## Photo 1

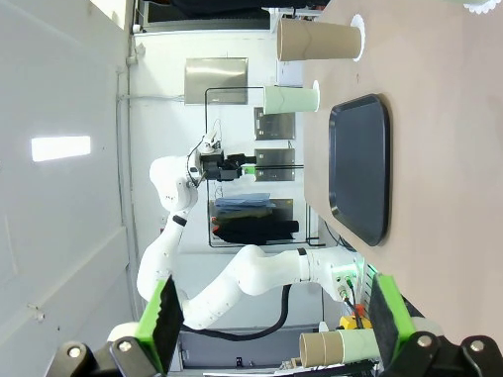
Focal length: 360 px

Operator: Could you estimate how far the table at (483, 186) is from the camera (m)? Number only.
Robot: 0.31
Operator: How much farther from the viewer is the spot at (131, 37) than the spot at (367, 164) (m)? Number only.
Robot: 3.55
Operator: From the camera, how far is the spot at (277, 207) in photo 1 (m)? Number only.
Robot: 4.36
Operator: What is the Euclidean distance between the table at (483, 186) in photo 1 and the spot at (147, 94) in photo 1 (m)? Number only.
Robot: 4.48
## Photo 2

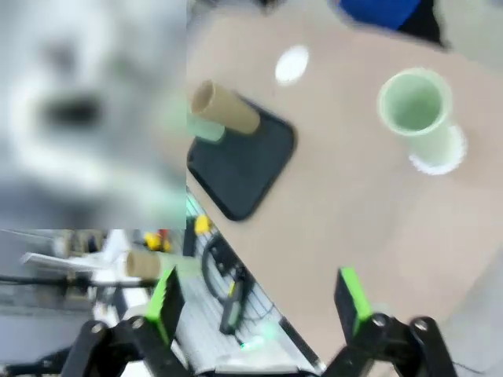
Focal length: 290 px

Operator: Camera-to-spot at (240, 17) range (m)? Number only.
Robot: 0.86
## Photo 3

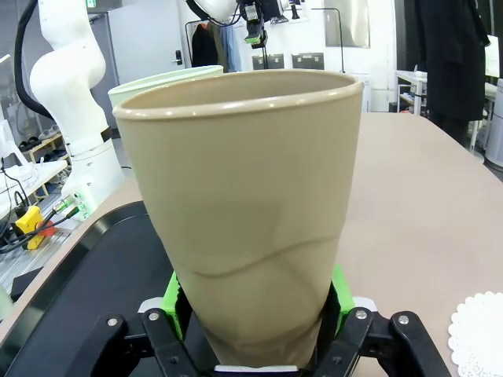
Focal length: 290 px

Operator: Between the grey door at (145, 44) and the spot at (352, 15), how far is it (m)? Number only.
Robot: 2.81
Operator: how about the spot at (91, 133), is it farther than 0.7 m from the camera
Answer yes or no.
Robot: No
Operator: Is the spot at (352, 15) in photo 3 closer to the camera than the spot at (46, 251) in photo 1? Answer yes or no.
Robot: No
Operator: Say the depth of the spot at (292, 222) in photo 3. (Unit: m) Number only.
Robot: 0.07
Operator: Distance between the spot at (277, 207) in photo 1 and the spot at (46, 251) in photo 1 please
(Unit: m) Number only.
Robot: 2.73
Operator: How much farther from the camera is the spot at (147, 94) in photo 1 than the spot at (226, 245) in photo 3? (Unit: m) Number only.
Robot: 4.26
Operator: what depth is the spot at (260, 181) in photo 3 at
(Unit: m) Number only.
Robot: 0.06
